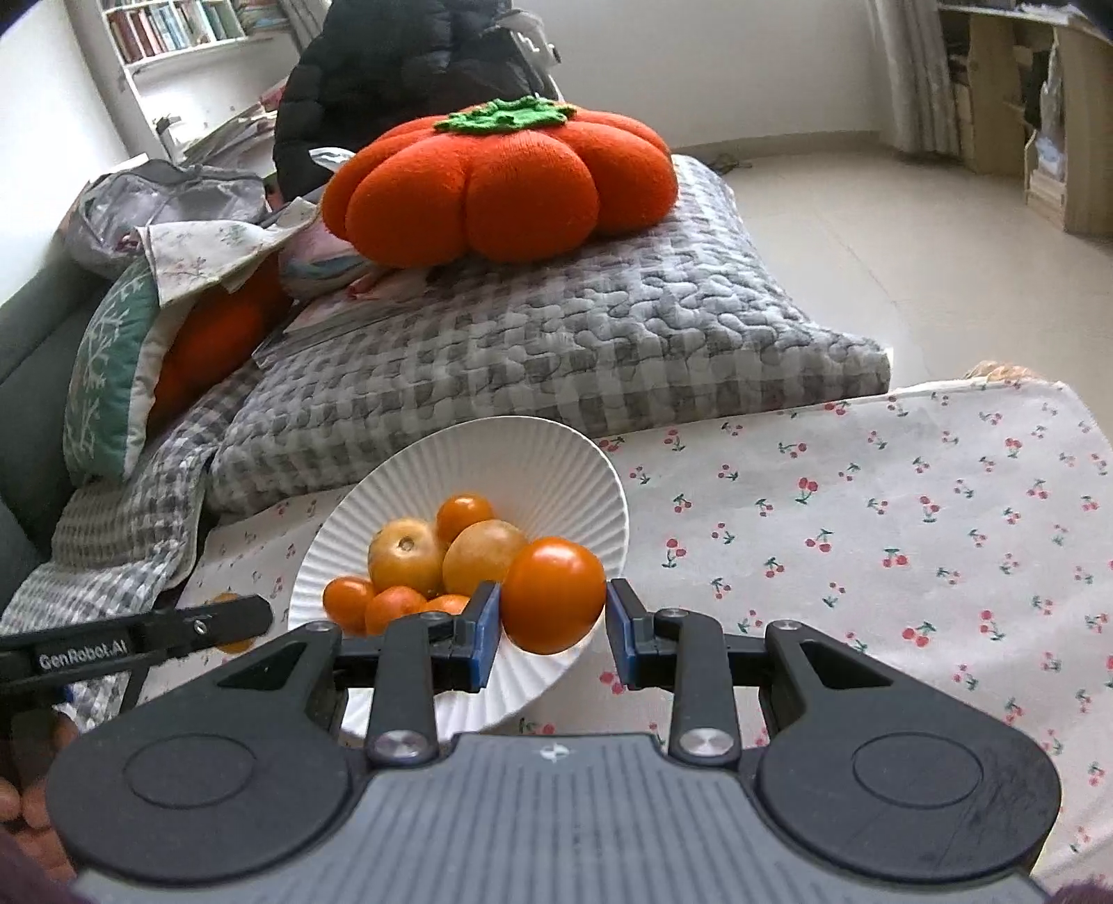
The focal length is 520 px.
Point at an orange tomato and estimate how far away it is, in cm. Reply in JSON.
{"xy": [554, 585], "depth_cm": 13.5}
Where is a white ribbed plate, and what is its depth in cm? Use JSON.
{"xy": [542, 475], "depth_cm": 30.9}
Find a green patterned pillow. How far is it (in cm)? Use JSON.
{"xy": [129, 334], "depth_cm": 45.1}
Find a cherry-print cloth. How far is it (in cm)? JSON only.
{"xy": [937, 526], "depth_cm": 22.7}
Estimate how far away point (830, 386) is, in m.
0.310
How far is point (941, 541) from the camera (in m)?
0.220
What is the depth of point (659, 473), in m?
0.316
